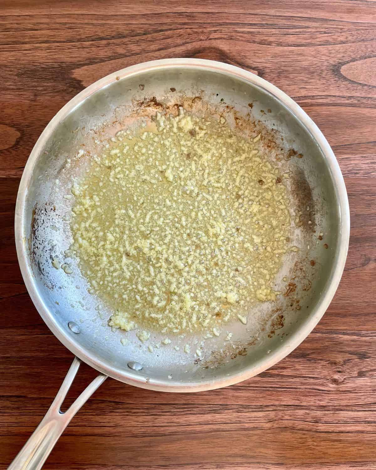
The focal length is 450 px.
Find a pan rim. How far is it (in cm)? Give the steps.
Position in the image: (292, 337)
Endpoints: (71, 351), (301, 109)
Span in the image = sqrt((301 - 71)^2 + (351 - 109)^2) = 334 px
Real span ≈ 27.5 cm
Distance = focal length * real span / span in the image = 450 * 27.5 / 334 = 37.1 cm
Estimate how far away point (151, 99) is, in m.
0.415
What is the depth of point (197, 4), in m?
0.411
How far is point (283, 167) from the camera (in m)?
0.422
